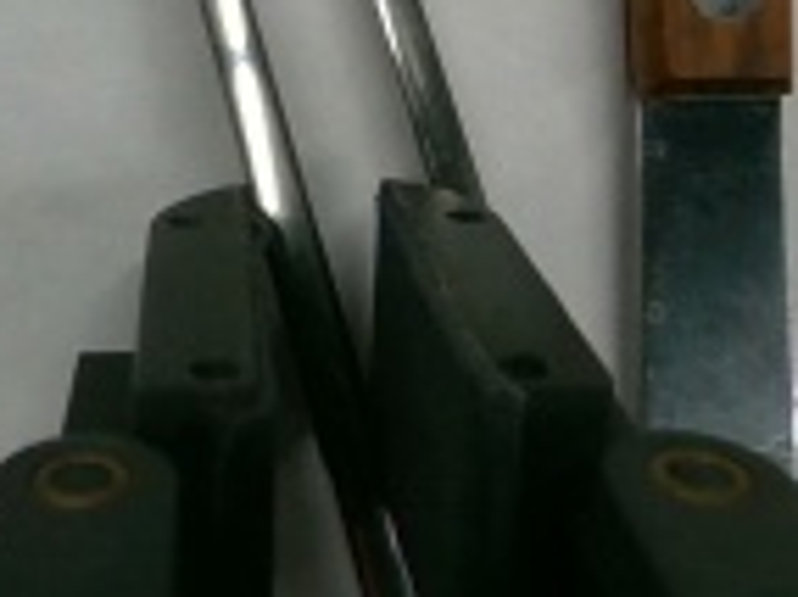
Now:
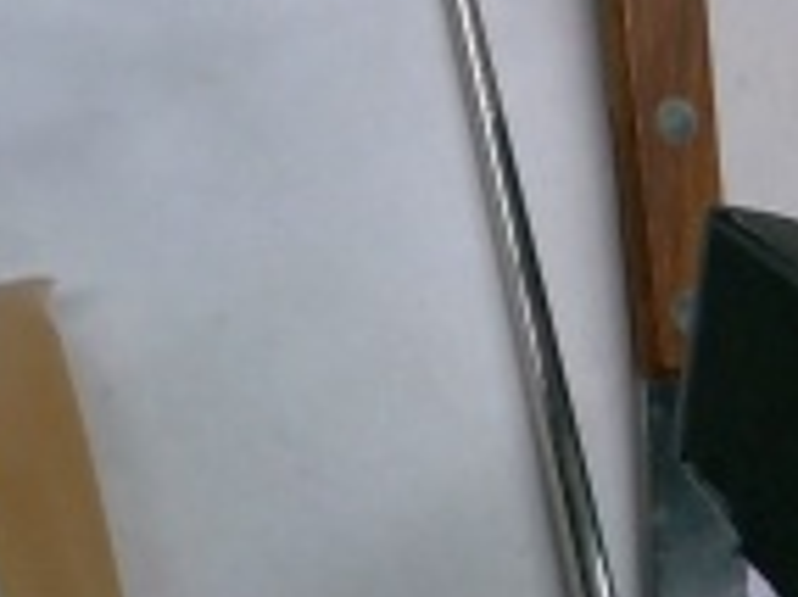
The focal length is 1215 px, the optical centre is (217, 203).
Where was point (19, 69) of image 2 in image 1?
out of view
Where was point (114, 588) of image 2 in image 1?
out of view
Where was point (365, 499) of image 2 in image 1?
hidden
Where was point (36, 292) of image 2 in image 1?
out of view
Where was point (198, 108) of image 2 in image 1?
out of view
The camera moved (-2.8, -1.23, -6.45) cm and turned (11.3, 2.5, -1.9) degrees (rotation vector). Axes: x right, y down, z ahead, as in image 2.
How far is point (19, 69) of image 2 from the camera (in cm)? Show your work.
Same point in image 1: out of view, so can't triangulate
Estimated depth ≈ 17.3 cm
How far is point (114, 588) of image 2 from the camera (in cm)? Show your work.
Same point in image 1: out of view, so can't triangulate
Estimated depth ≈ 15.7 cm
